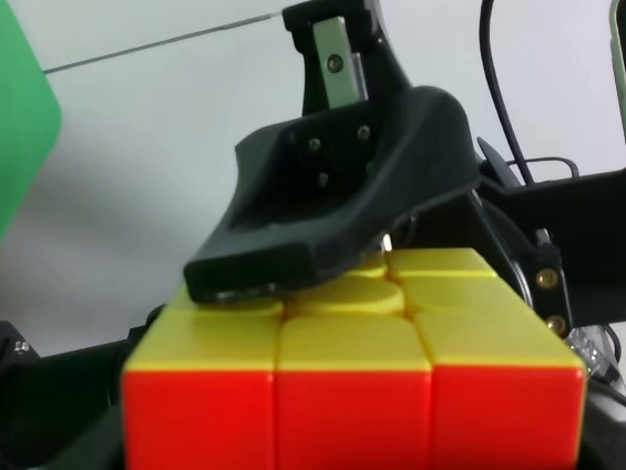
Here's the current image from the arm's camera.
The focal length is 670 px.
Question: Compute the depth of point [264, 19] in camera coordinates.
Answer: Point [264, 19] sits about 20.6 in away.

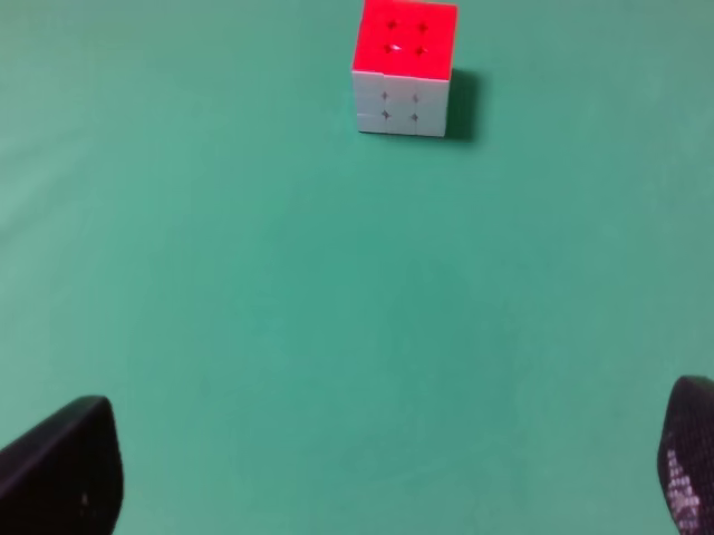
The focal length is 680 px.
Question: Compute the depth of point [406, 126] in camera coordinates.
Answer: Point [406, 126] sits about 16.6 in away.

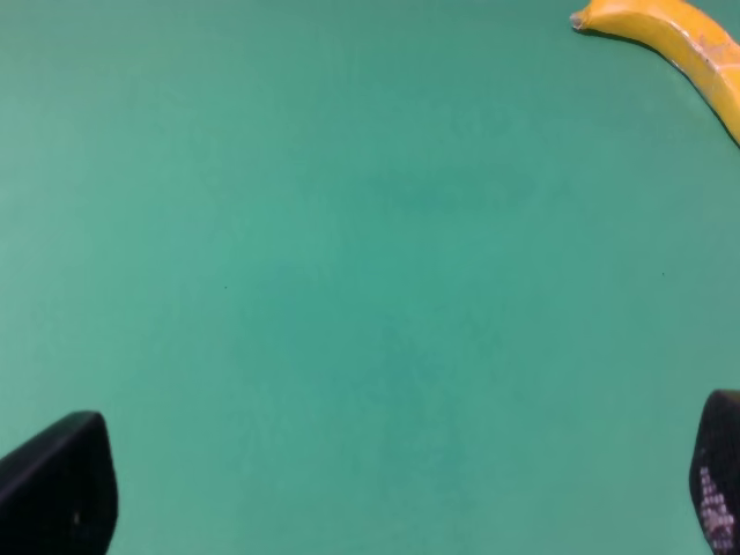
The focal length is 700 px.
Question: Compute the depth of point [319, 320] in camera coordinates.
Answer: Point [319, 320] sits about 15.4 in away.

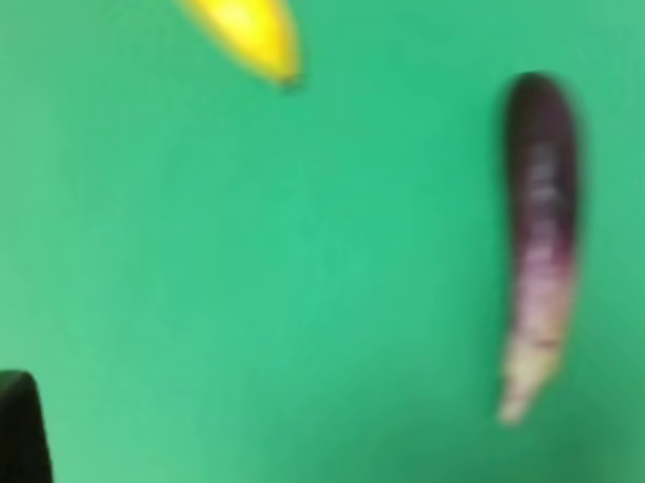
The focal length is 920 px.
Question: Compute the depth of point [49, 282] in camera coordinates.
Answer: Point [49, 282] sits about 15.5 in away.

